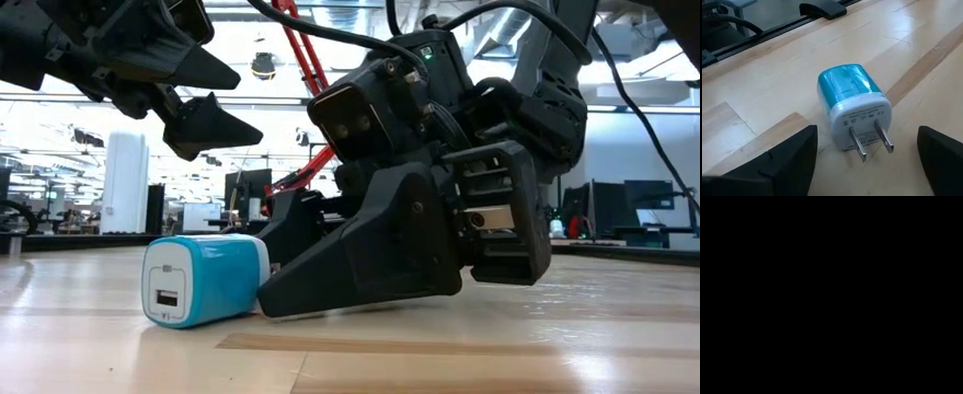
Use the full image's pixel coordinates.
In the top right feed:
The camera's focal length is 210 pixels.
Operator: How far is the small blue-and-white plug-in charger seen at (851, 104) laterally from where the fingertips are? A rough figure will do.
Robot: Left: 0.01 m.
